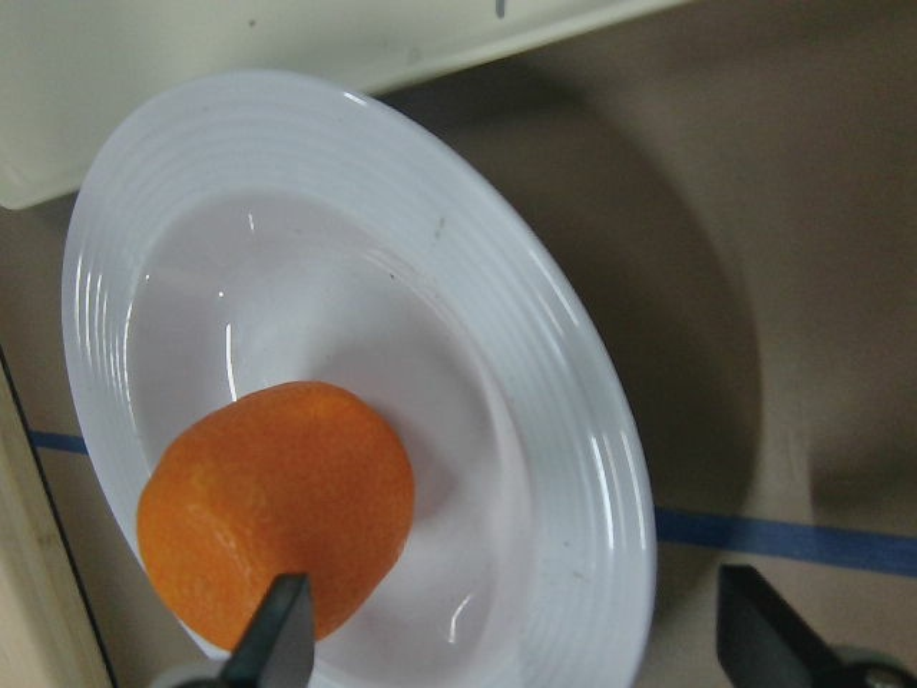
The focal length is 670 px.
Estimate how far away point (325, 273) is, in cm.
20.0
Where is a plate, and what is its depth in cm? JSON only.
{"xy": [275, 230], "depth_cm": 19.3}
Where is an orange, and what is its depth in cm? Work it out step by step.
Position in the image: (291, 480)
Opposite edges: (177, 613), (375, 415)
Apparent size = sqrt((375 - 177)**2 + (613 - 415)**2) = 280 px
True size ~ 7.5 cm
Depth = focal length * true size / apparent size = 670 * 7.5 / 280 = 17.9 cm
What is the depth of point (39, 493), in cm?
37.9
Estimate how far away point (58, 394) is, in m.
0.340
